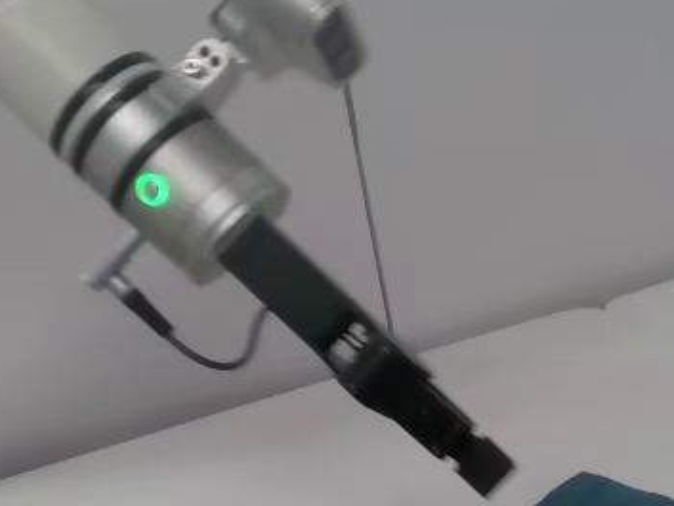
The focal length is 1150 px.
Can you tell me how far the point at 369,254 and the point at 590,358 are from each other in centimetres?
19.1

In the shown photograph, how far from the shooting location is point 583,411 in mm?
766

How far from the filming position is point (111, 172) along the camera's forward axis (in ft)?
1.678

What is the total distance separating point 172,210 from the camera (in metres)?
0.504

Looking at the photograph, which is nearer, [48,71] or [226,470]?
[48,71]

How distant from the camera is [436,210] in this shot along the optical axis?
919 millimetres

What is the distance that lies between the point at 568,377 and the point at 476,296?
0.147 meters

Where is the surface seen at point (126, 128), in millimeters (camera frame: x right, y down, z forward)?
(-89, -53, 507)

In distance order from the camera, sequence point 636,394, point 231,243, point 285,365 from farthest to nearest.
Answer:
point 285,365 > point 636,394 > point 231,243

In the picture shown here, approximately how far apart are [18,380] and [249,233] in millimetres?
415

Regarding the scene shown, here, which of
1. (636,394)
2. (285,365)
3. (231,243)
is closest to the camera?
(231,243)

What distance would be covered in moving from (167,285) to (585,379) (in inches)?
12.39

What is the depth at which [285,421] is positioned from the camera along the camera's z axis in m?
0.843

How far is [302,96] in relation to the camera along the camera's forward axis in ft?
2.825

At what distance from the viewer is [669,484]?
25.62 inches

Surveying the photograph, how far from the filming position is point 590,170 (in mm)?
955

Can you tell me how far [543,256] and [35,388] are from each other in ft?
1.364

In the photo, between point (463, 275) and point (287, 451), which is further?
point (463, 275)

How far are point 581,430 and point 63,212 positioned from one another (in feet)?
1.275

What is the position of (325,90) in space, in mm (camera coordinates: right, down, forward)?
(-8, -120, 864)

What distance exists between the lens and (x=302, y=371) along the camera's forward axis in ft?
3.011

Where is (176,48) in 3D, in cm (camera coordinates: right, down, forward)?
(-11.1, -14.2, 82.6)

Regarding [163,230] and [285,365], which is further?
[285,365]
